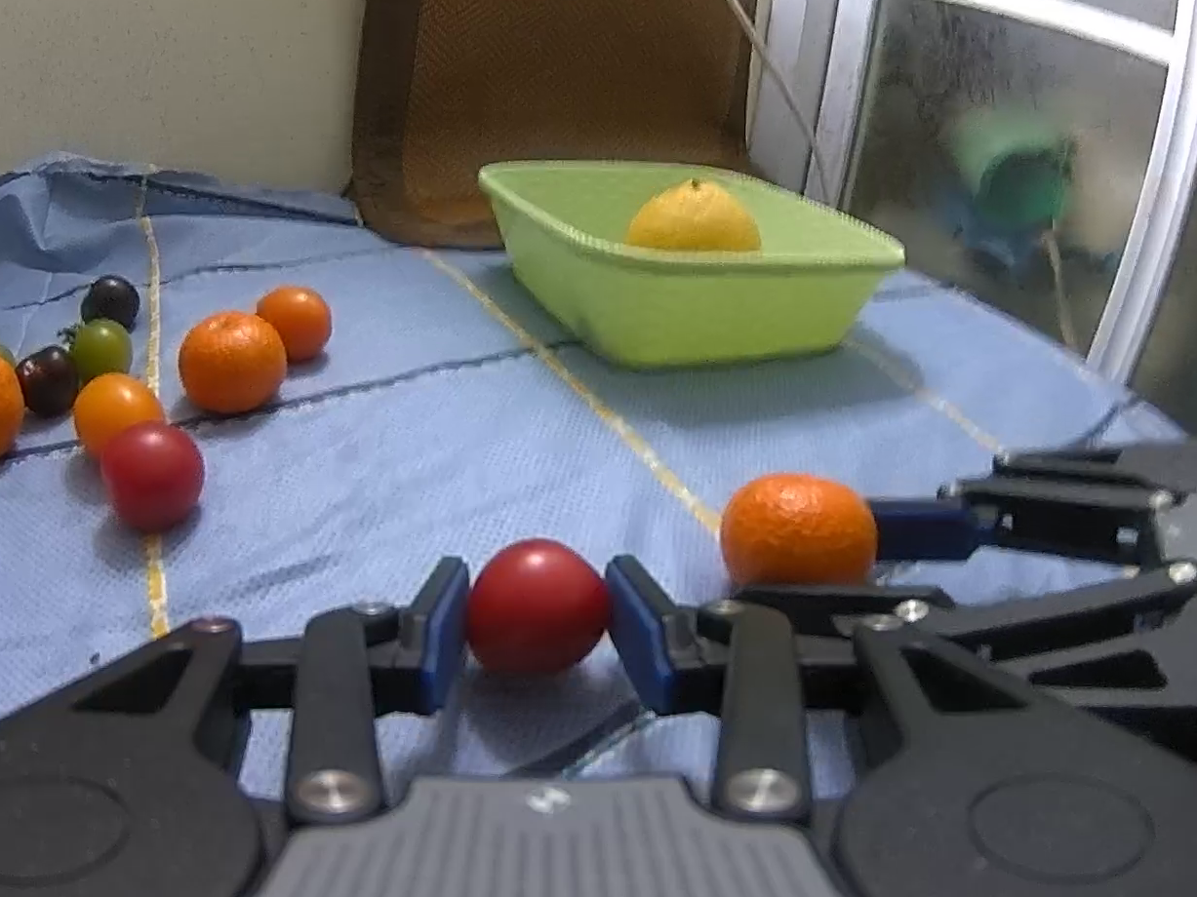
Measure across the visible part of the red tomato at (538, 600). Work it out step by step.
Real span ≈ 2.9 cm
Edge pixels: (538, 538), (538, 677)
Span in pixels = 677 − 538 = 139 px
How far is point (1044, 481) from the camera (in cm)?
16.8
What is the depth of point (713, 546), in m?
0.208
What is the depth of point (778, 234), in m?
0.402
